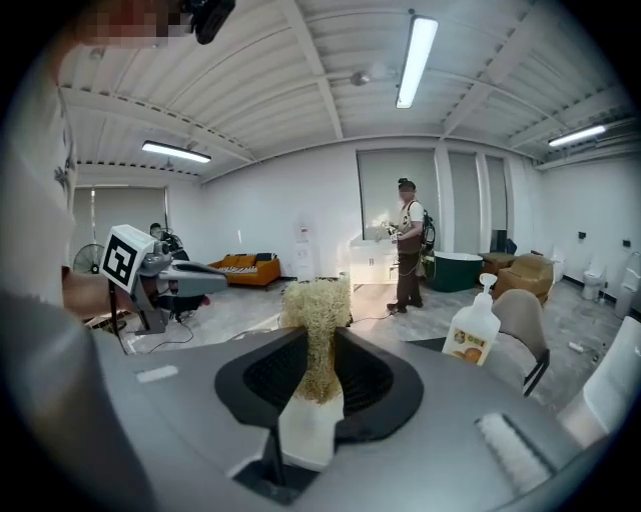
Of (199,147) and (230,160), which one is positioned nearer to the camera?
(199,147)

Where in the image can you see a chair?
[523,322]

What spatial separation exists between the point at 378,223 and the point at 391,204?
421mm

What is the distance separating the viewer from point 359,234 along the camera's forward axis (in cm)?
268.7

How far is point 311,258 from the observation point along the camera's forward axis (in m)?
2.765

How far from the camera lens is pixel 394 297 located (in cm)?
209.6

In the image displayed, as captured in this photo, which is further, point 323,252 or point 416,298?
point 323,252

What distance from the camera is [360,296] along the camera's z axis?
2.259m

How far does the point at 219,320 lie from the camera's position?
1852mm

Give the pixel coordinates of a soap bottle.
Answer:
[471, 338]

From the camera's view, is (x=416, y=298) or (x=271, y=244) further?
(x=271, y=244)

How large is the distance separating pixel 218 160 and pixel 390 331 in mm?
4347

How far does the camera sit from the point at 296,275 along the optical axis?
3.170m

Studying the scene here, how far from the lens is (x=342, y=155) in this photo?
2.461 meters

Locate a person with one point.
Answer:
[409, 244]

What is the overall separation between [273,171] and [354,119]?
71.23 inches

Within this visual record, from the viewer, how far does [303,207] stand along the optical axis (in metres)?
2.834

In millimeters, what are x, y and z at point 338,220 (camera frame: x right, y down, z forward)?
(283, -608, 2730)

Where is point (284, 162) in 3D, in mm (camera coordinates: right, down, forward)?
(-756, -1835, 2730)

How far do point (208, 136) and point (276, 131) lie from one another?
1.116 m
